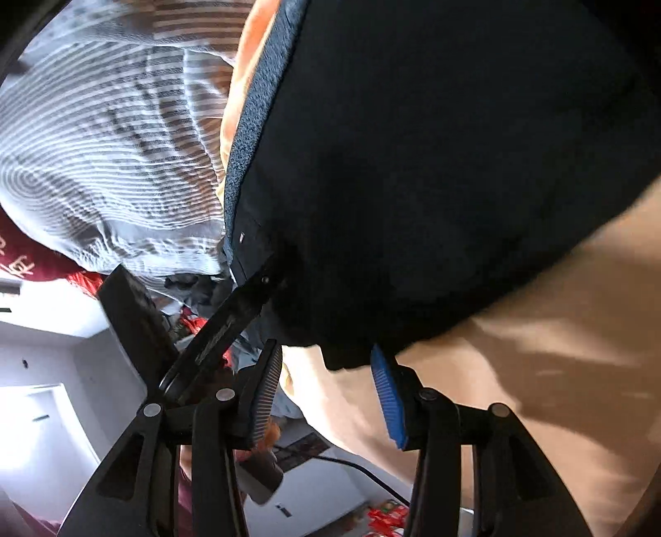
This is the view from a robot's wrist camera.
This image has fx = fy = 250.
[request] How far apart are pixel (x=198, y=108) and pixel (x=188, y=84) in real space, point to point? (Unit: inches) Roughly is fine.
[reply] 1
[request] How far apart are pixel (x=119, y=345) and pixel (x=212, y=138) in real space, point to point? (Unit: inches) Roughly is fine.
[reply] 8
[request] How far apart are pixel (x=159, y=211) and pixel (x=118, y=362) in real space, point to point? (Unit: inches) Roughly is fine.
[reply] 11
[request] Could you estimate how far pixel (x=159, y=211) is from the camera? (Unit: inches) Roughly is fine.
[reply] 11
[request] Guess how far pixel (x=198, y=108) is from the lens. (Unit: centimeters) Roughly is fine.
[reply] 17
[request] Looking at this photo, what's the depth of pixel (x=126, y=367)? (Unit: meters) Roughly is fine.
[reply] 0.09
